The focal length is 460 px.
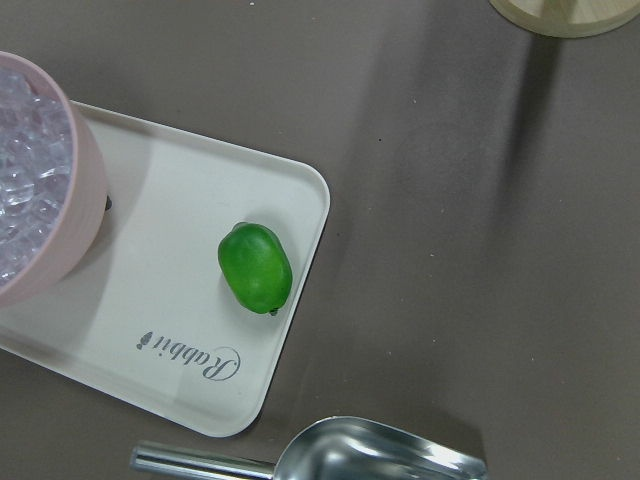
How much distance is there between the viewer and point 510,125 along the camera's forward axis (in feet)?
1.210

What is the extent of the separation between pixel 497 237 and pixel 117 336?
1.028ft

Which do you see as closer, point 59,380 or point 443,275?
point 443,275

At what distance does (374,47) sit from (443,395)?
29.0 cm

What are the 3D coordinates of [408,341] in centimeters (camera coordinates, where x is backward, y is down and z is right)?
(-34.7, 7.7, 6.5)

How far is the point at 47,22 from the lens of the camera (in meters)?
0.459

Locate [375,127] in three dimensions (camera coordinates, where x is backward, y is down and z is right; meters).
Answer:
(-0.385, -0.093, 0.045)

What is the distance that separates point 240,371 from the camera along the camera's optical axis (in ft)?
1.177

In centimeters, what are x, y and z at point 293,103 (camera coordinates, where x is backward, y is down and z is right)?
(-40.1, -11.7, -2.4)

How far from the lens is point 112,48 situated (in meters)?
0.440

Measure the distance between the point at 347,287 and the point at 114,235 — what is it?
206 millimetres

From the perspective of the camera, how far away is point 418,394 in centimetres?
33.8

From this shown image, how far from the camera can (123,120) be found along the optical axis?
417 millimetres

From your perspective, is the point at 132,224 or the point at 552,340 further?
the point at 132,224

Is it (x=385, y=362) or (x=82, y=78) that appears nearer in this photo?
(x=385, y=362)

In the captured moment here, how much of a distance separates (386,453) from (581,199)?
9.25 inches

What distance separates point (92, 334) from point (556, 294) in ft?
1.202

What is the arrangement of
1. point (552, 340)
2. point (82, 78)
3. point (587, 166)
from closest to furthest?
1. point (552, 340)
2. point (587, 166)
3. point (82, 78)

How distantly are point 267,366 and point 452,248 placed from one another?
16.9 cm

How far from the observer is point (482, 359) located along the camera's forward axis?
0.336 m

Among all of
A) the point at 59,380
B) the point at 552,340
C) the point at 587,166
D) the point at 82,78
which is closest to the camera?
the point at 552,340

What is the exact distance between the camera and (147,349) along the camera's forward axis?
0.373 m

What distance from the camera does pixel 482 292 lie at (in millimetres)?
346
